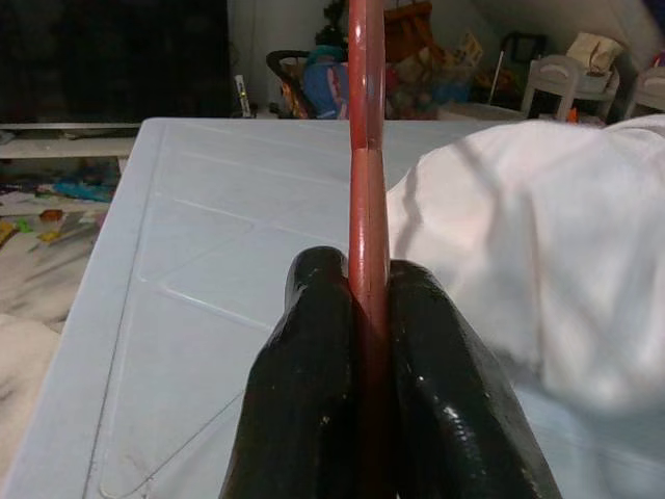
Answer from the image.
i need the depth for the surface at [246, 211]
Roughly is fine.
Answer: 38 cm
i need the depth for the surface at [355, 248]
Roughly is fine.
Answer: 8 cm
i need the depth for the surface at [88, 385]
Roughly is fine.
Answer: 20 cm
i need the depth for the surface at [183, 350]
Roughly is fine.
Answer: 23 cm
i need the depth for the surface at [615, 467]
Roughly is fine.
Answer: 18 cm
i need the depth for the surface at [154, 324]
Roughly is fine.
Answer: 24 cm
